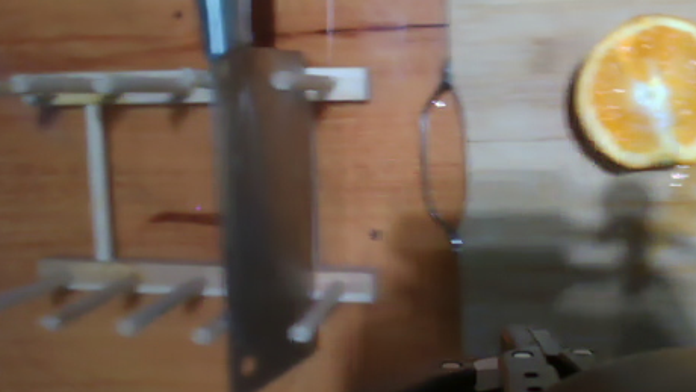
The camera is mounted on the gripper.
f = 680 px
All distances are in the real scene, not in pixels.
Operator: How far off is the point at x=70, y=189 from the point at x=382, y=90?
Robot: Close to 0.211 m.
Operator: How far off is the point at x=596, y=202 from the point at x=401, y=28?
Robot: Close to 0.154 m.
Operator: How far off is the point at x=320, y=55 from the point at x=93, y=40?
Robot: Close to 0.144 m.
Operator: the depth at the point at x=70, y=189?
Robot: Its depth is about 0.459 m.
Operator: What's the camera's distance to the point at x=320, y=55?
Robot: That's 0.419 m.
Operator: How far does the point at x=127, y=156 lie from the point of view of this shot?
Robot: Looks like 0.449 m.
